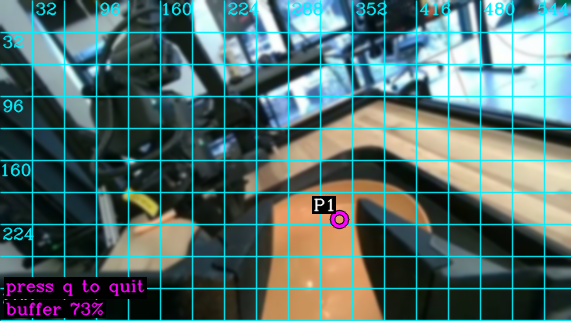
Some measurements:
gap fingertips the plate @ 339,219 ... 29.5 centimeters
